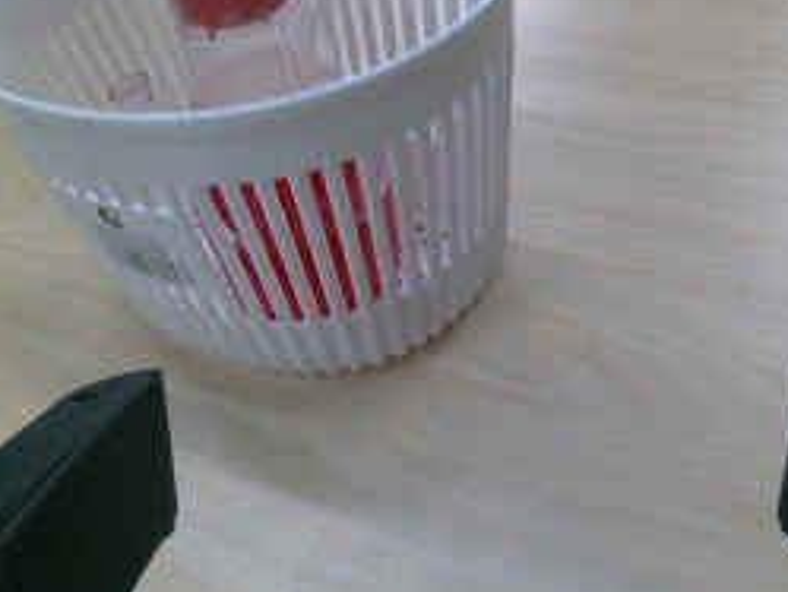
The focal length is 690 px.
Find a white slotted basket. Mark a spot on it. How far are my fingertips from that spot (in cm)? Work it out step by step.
Where the fingertips would meet: pixel (467, 394), depth ≈ 11.2 cm
White slotted basket: pixel (289, 220), depth ≈ 16.9 cm
Forward = object depth − fingertip depth = 16.9 − 11.2 = 5.7 cm
Right of the fingertips ≈ -3.9 cm
Down from the fingertips ≈ -3.9 cm
Straight-line distance = √(forward² + right² + down²) = √(5.7² + (-3.9)² + (-3.9)²) = 7.9 cm
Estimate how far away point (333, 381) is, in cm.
22.5
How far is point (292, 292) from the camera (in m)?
0.191
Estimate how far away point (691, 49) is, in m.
0.328
